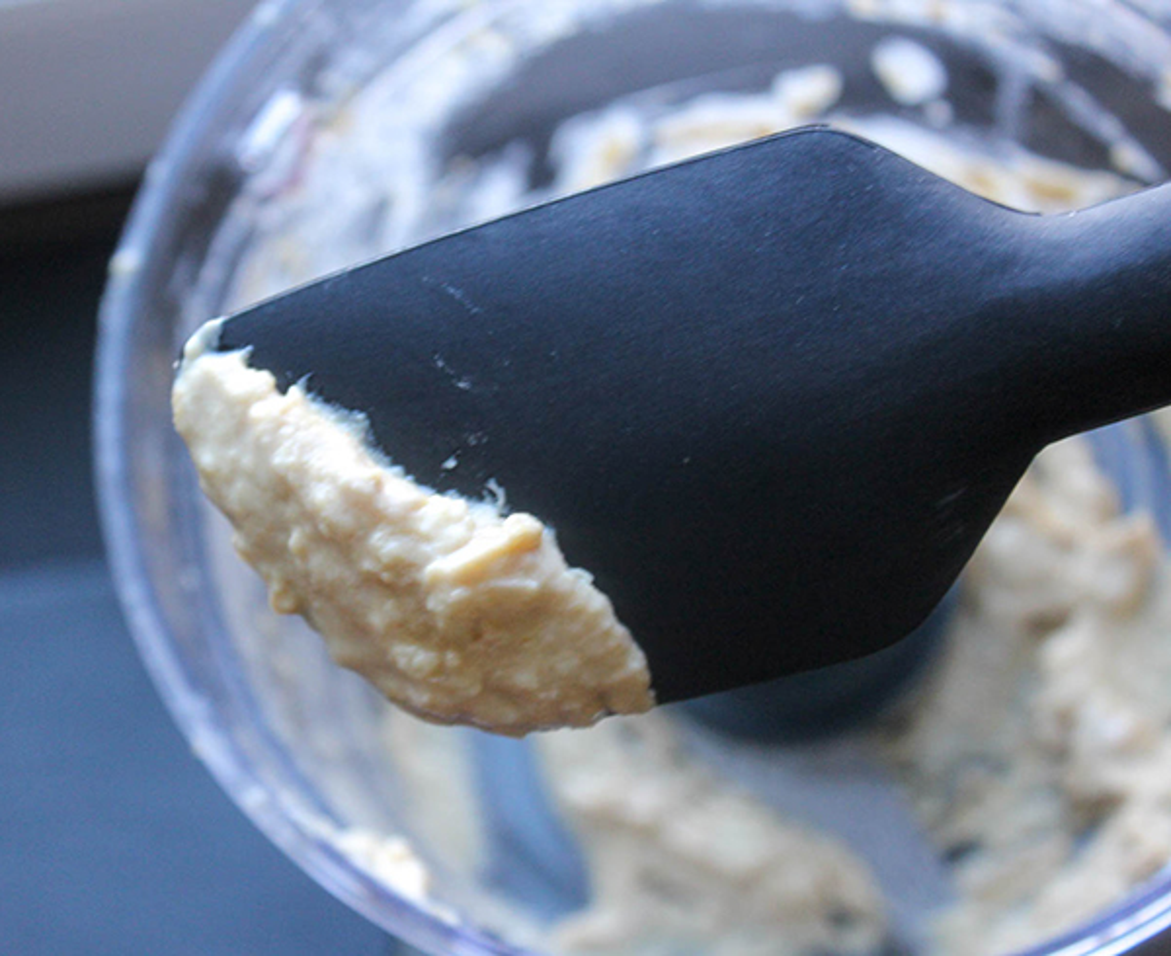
What depth would a depth sensor at the camera report for the scoop of dip at (x=403, y=564), in centimetres?
approx. 17.7cm
Checking: how far is the spot at pixel (x=324, y=564) from my camera right now, in centimetres?
approx. 18.2cm
Looking at this photo, what's the depth of the spot at pixel (x=769, y=188), in centimetres?
approx. 17.8cm
Which one is farther, camera-wise: the spot at pixel (x=449, y=705) or the spot at pixel (x=233, y=672)?
the spot at pixel (x=233, y=672)
If you measured straight from the spot at pixel (x=233, y=672) to the scoop of dip at (x=403, y=564) with a ruler, what would you get, in centimetres?
approx. 6.6cm
